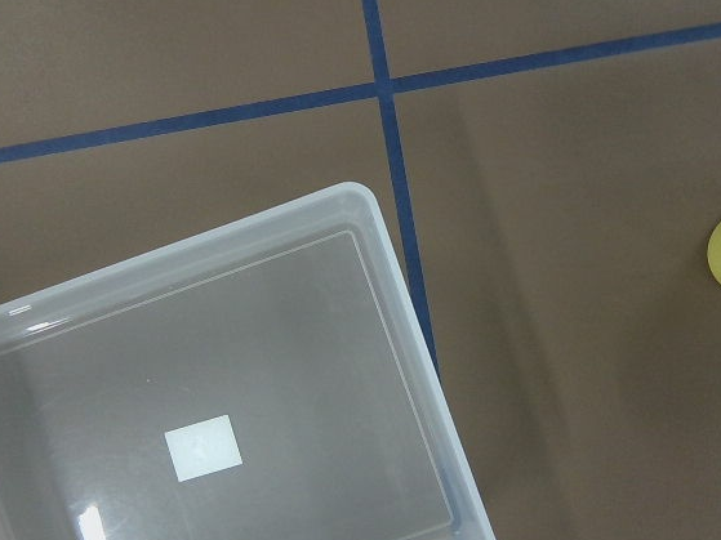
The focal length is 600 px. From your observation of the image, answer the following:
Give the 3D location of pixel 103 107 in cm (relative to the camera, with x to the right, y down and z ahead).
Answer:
(-17.0, -10.8, 39.9)

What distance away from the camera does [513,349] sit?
40.1 centimetres

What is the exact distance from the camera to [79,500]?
0.400 m

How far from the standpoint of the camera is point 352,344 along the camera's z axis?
40.0 centimetres

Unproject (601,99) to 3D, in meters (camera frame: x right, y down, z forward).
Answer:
(0.159, -0.113, 0.401)

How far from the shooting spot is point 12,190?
399 mm

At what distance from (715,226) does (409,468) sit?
0.854ft

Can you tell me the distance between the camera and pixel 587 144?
1.316 ft

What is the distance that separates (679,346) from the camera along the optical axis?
1.321 ft

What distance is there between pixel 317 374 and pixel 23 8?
0.313 m

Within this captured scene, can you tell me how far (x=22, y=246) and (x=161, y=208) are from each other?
0.097m

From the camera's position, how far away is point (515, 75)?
401 millimetres

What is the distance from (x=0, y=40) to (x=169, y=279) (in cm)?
19.5

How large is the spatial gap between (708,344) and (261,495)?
317 millimetres

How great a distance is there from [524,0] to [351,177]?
16.2 centimetres

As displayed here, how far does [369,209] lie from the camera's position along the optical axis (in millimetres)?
304

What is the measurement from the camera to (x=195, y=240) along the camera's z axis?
29.7 cm

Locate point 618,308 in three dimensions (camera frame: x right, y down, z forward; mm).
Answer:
(172, 26, 402)
